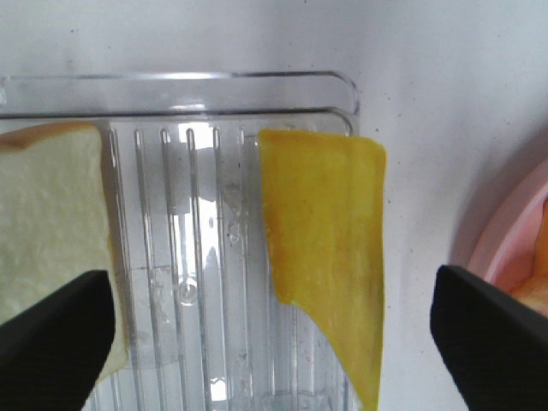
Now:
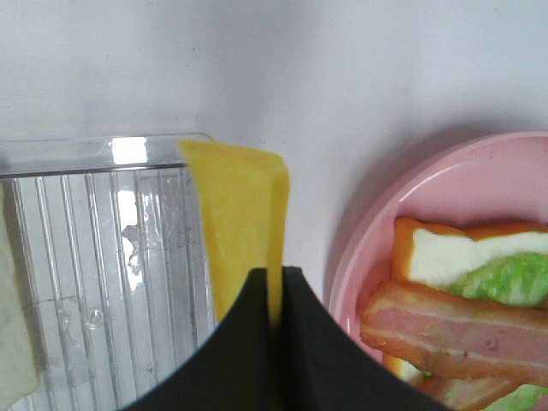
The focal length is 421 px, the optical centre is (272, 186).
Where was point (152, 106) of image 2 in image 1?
[265, 51]
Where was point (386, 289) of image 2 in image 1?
[533, 288]
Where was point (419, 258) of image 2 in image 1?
out of view
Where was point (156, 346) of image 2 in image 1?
[251, 329]
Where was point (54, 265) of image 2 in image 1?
[149, 230]
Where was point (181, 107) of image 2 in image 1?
[297, 52]
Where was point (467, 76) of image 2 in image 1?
out of view
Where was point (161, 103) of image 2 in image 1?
[275, 47]
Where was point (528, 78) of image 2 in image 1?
out of view
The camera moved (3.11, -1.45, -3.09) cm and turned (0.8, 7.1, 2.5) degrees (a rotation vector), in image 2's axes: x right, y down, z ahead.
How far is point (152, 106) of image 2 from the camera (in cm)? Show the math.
In image 1: (265, 51)
Lens distortion: small
Without the rotation = (265, 51) rotated by (-0.8, -7.1, -2.5) degrees = (207, 58)
Parallax in x = 207 − 152 = 55 px
Pixels from centre = 207 − 272 = -65 px
Depth = (focal length × move right − pixels from centre × move ahead) ÷ parallax = (421 × 3.11 − (-65) × (-3.09)) ÷ 55 = (1309.31 − 200.85) ÷ 55 = 1108.46 ÷ 55 = 20.2 cm
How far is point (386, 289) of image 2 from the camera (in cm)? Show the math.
In image 1: (533, 288)
Lens distortion: small
Without the rotation = (533, 288) rotated by (-0.8, -7.1, -2.5) degrees = (470, 278)
Parallax in x = 470 − 386 = 84 px
Pixels from centre = 470 − 272 = 198 px
Depth = (focal length × move right − pixels from centre × move ahead) ÷ parallax = (421 × 3.11 − 198 × (-3.09)) ÷ 84 = (1309.31 − (-611.82)) ÷ 84 = 1921.13 ÷ 84 = 22.9 cm
